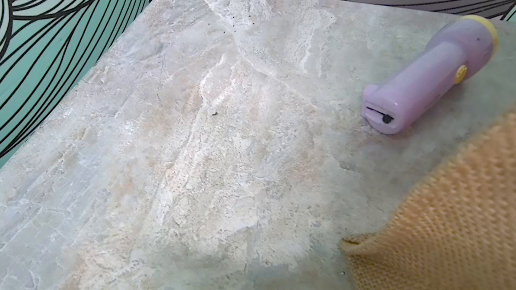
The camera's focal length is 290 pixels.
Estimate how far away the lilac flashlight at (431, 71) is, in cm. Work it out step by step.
Physical span: about 12.5 cm
Edge pixels: (367, 121), (492, 25)
Span in pixels = sqrt((492 - 367)^2 + (121 - 25)^2) = 158 px
Distance = focal length * physical span / span in pixels = 290 * 12.5 / 158 = 22.9 cm
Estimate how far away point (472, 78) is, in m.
0.26
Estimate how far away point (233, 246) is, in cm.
18.0
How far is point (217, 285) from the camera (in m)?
0.17
